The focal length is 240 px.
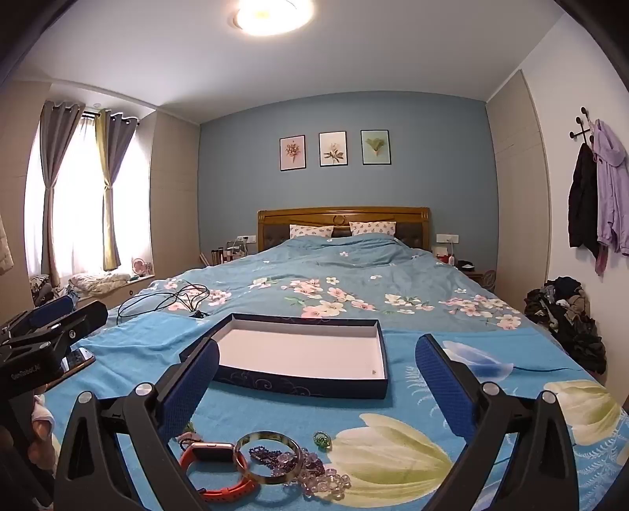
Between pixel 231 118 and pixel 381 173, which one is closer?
pixel 381 173

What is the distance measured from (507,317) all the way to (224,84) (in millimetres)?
2829

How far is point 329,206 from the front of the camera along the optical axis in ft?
8.10

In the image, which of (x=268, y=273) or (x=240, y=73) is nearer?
(x=268, y=273)

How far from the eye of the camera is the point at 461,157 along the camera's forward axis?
2.01 m

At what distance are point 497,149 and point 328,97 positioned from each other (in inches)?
77.52

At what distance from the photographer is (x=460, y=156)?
79.18 inches

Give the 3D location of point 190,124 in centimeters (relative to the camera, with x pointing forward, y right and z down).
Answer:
(242.4, -164.5, -195.3)

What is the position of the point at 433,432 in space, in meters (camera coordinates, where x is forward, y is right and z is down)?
(0.193, 0.126, 0.172)

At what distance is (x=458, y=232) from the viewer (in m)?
2.19

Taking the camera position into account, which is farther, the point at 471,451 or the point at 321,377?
the point at 321,377

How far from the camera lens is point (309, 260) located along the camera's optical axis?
59.92 inches

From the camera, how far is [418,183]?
2.20m

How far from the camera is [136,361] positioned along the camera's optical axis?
0.31 metres

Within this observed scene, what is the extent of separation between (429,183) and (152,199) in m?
2.94

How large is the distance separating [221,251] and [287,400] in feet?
8.50

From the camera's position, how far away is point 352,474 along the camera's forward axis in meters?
0.16

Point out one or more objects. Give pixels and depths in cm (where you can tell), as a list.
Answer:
- red-strapped watch [214,468]: 15.8 cm
- phone [77,360]
- green ring [321,439]
- bangle [269,456]
